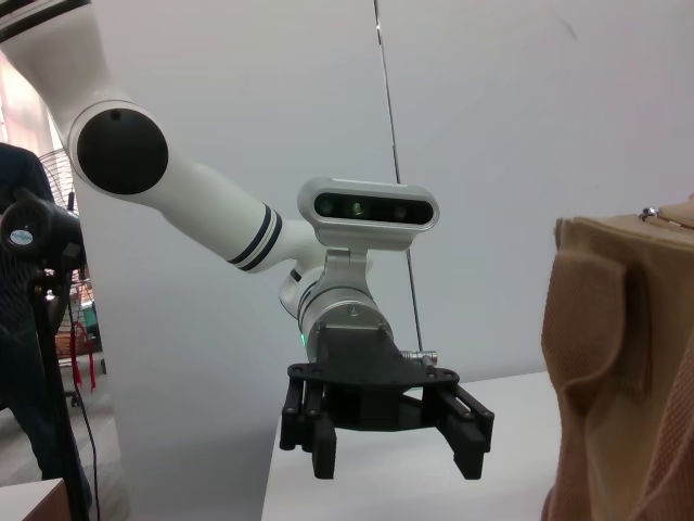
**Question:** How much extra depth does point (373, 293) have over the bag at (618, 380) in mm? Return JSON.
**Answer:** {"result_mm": 532}

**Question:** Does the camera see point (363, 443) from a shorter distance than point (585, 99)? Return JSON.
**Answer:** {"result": true}

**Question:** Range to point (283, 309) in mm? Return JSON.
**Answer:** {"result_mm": 827}

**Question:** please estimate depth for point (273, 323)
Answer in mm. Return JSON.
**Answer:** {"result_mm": 827}

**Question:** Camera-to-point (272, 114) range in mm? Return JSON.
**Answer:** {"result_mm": 815}

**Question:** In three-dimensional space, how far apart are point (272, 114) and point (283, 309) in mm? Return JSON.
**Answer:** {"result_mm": 244}

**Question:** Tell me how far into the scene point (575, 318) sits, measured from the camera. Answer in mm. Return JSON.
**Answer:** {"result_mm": 326}

